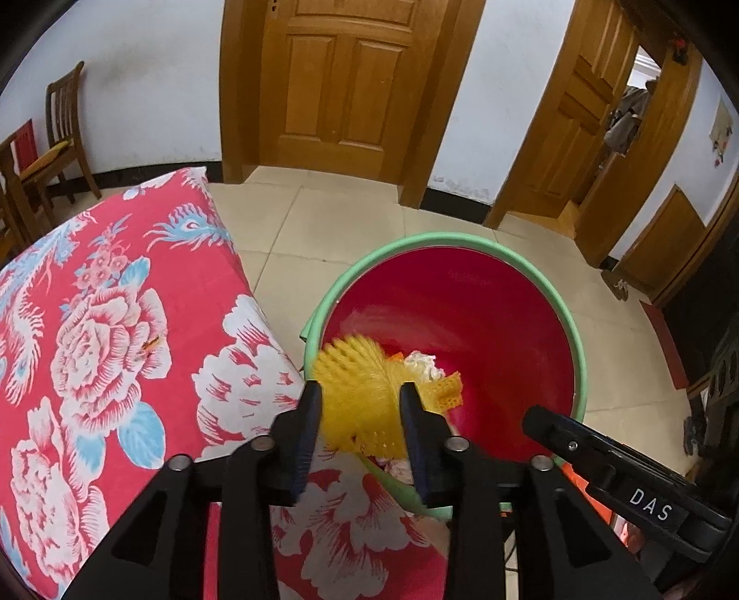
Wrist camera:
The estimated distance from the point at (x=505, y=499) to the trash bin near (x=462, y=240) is 243 mm.
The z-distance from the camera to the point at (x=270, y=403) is 136 mm.
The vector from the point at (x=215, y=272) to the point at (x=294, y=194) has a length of 1180 mm.
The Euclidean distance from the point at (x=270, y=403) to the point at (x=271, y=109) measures 1480 mm.
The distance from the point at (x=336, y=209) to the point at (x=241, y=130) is 618 mm.
